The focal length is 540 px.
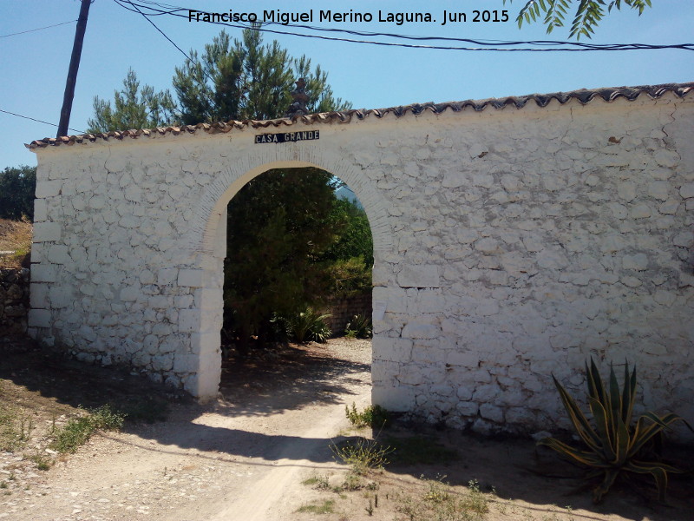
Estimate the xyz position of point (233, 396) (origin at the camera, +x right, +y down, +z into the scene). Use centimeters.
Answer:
(-157, 188, 747)

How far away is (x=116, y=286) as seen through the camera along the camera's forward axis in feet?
23.5

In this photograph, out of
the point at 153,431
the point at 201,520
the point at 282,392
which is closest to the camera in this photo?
the point at 201,520

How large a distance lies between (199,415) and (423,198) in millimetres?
3657

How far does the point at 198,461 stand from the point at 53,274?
4.10 meters

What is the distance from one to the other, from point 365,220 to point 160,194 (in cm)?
1145

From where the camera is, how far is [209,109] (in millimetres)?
10805

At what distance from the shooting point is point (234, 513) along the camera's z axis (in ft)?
13.1

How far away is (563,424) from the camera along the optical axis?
17.6ft

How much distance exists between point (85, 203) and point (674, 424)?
7.48 m

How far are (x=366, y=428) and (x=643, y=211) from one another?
3590 mm

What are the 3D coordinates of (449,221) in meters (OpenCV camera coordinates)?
(1.11, -0.42, 5.84)

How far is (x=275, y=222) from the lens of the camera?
29.8 feet

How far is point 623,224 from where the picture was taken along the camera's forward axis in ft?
17.7

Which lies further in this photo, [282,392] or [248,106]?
[248,106]

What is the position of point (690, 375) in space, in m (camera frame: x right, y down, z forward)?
(3.26, 1.09, 5.11)

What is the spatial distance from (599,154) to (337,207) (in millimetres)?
7990

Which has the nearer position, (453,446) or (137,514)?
(137,514)

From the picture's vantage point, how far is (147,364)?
6.93 metres

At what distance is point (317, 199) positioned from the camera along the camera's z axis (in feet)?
32.7

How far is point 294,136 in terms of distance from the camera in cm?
643

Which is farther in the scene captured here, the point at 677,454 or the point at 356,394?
the point at 356,394

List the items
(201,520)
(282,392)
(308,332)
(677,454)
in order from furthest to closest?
(308,332) → (282,392) → (677,454) → (201,520)
